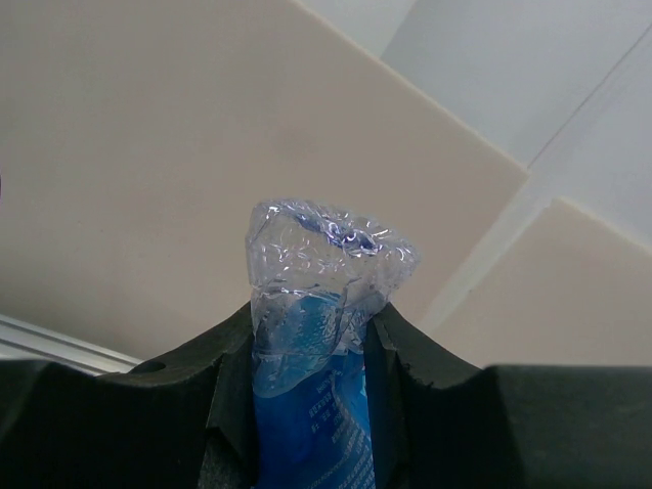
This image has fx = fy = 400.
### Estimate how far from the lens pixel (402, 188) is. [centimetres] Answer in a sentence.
Pixel (402, 188) sits 58.3 cm from the camera.

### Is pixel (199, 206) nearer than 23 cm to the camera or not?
no

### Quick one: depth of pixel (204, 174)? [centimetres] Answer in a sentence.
From where the picture was taken, pixel (204, 174) is about 53.6 cm away.

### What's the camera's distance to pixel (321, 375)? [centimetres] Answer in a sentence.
From where the picture was taken, pixel (321, 375) is about 11.1 cm away.

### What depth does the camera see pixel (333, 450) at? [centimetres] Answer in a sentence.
The range from the camera to pixel (333, 450) is 10.9 cm.

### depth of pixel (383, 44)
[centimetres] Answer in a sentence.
Pixel (383, 44) is at a depth of 61.9 cm.

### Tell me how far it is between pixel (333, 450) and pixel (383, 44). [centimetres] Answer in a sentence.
Between pixel (333, 450) and pixel (383, 44), the distance is 63.5 cm.

